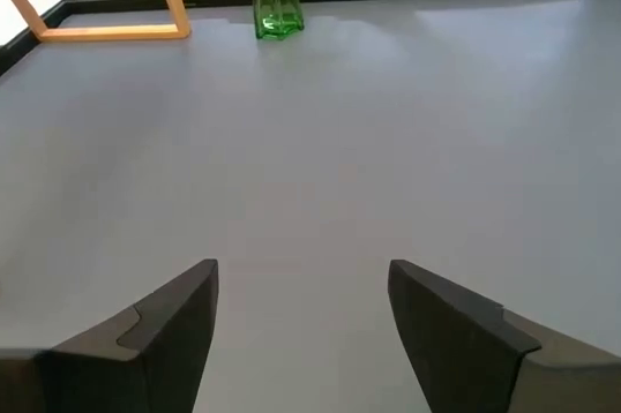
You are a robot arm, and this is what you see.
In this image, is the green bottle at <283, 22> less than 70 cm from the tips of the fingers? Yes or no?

yes

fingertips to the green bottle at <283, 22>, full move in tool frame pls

right by 0.6 cm, up by 11.1 cm, forward by 37.6 cm

